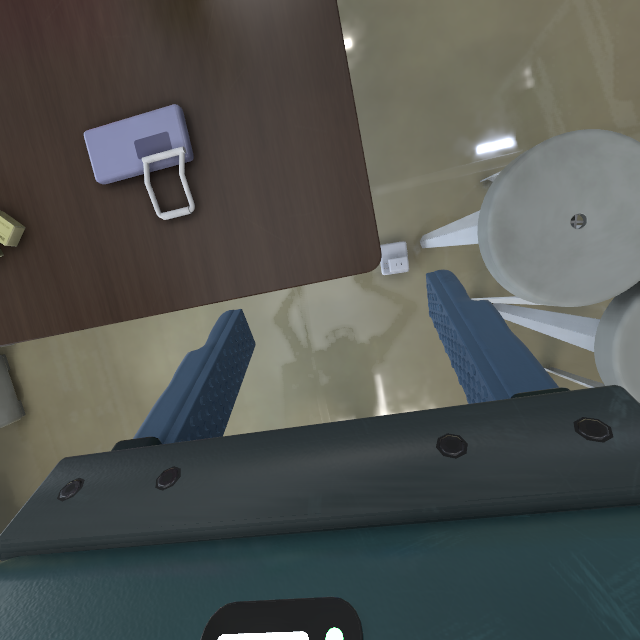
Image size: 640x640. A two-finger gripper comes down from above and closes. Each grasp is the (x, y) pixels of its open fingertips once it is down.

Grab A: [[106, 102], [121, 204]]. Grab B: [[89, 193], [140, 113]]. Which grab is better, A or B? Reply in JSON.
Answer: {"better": "A", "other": "slips"}

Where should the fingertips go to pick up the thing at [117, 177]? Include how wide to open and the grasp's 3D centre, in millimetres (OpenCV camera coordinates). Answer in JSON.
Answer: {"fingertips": [[119, 114], [141, 202]], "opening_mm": 72, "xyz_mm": [-159, -136, 293]}

